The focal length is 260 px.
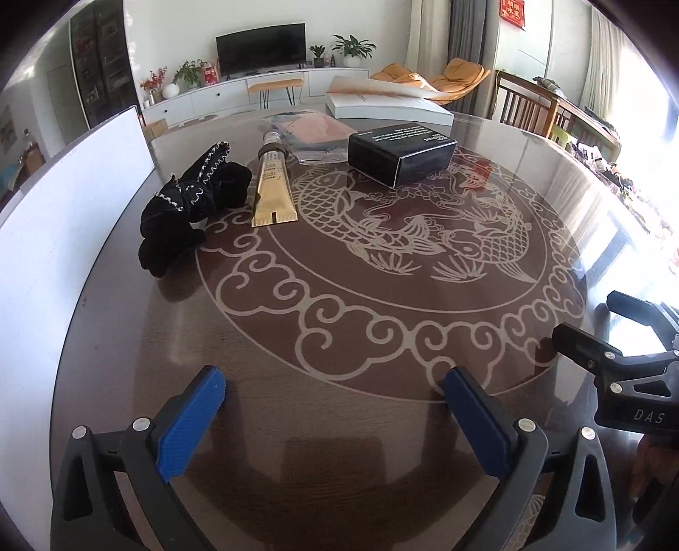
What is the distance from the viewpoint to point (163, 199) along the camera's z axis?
13.7cm

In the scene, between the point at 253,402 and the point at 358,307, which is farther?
the point at 358,307

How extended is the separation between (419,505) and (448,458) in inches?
0.99

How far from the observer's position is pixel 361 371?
4.63 inches

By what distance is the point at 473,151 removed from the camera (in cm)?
28.4

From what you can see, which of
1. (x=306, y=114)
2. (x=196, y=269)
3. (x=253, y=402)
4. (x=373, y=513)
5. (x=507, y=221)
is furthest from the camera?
(x=306, y=114)

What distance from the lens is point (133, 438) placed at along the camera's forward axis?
2.13 inches

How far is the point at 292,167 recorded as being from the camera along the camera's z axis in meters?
0.235

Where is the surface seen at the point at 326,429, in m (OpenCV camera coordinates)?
(-0.003, 0.059, 0.102)

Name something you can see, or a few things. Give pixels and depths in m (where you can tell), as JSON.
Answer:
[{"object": "open lid", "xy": [386, 102], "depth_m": 0.340}, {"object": "gold tube", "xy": [274, 187], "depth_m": 0.192}, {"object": "black box", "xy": [401, 153], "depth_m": 0.184}, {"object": "round glass-topped table", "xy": [365, 339]}, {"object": "clear plastic packet", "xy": [314, 132]}, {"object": "white board", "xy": [64, 204]}]

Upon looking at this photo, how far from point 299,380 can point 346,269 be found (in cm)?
7.1

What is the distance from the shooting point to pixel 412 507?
0.079 m

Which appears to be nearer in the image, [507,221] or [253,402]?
[253,402]

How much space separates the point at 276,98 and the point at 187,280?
2.715 meters

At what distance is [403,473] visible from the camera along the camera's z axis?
0.292 ft

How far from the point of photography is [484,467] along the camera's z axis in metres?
0.062

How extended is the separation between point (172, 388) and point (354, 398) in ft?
0.303

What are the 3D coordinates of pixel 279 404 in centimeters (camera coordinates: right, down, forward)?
(-2.4, 5.0, 10.8)
